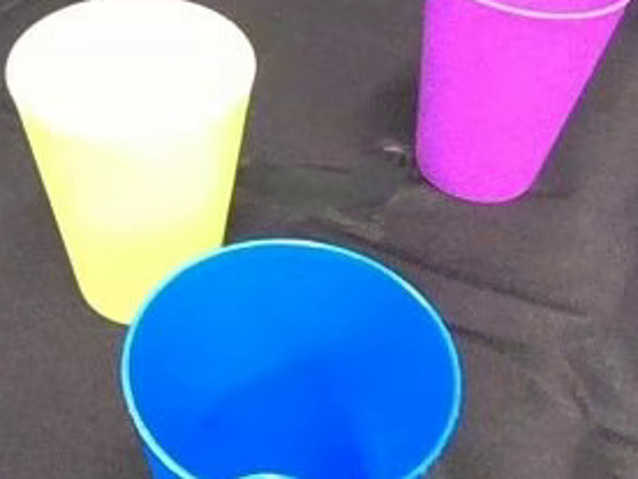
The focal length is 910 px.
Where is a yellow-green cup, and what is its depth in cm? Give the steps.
Location: (130, 86)
Edge pixels: (44, 183), (247, 111)
Span in pixels = √((247 − 44)² + (183 − 111)²) = 215 px
Real span ≈ 5.6 cm
Distance from the camera = focal length × real span ÷ span in pixels = 910 × 5.6 ÷ 215 = 23.7 cm
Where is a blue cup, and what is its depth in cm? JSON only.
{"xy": [290, 371], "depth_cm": 21.7}
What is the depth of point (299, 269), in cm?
19.6
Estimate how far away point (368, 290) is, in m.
0.193
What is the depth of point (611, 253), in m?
0.307
